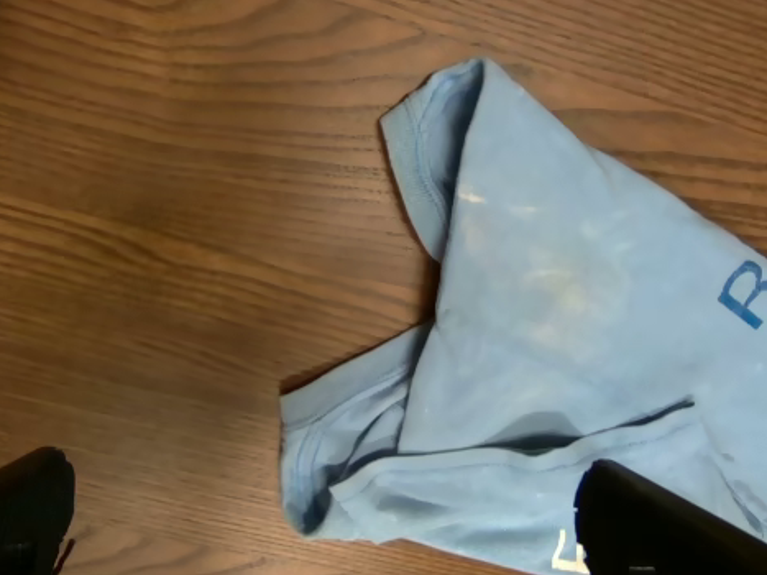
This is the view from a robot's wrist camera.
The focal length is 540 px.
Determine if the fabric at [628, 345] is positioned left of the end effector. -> No
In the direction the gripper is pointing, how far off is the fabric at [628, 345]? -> Approximately 15.4 centimetres
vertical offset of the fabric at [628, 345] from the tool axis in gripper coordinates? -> Down by 6.9 centimetres
